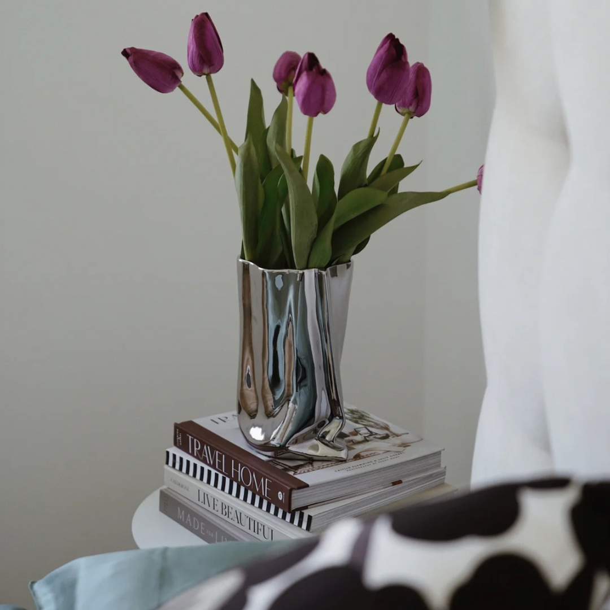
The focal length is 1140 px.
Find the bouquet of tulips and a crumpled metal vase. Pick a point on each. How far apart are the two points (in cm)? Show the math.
Bouquet of tulips: pixel (286, 171), depth ~ 121.3 cm
Crumpled metal vase: pixel (292, 359), depth ~ 126.9 cm
Difference across the image ~ 20.3 cm
Depth difference = 126.9 - 121.3 = 5.6 cm
Straight-line distance = sqrt(difference across the image**2 + depth difference**2) = sqrt(20.3**2 + 5.6**2) = 21.1 cm
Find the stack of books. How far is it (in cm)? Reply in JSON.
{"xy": [291, 487], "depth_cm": 119.5}
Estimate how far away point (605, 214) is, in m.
0.886
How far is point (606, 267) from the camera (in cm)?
87.7
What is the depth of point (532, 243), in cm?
98.0
